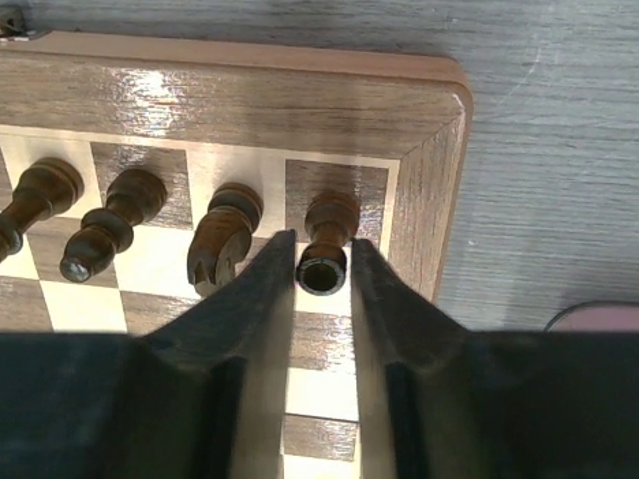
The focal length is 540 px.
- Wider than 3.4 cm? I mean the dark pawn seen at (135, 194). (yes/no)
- no
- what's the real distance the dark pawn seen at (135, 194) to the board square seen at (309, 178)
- 5 cm
